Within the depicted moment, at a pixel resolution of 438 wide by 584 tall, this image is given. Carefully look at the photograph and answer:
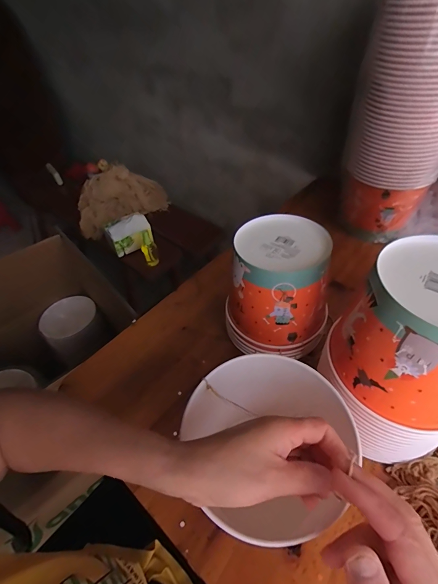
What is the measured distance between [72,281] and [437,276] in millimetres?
914

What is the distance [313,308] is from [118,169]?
37.07 inches

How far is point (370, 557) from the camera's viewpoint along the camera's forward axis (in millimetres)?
169

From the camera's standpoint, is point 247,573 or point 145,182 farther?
point 145,182

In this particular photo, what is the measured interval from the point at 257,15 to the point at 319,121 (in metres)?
0.301

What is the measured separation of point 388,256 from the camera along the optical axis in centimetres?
29.4

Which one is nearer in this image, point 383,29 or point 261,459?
point 261,459

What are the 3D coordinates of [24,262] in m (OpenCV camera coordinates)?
(-0.507, -0.077, 0.797)

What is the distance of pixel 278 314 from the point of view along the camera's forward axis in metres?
0.412

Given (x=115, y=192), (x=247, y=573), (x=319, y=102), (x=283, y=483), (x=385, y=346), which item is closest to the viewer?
(x=283, y=483)

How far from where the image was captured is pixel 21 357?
94.5 cm

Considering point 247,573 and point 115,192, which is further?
point 115,192

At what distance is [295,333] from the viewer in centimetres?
43.8

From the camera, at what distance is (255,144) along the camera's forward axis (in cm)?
91.5

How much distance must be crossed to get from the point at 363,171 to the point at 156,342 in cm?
48.8

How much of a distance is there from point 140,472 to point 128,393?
0.254m

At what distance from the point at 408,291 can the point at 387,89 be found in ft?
1.293

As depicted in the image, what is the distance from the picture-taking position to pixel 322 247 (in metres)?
0.402

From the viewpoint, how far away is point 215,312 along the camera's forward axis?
1.831ft

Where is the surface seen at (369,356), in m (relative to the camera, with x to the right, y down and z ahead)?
(0.146, 0.063, 0.297)

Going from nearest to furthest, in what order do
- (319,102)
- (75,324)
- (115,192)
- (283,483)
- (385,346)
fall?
(283,483) → (385,346) → (319,102) → (75,324) → (115,192)

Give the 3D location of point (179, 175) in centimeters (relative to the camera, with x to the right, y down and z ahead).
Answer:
(-18.1, -52.7, 138.6)

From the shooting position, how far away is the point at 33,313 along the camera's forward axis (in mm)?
903
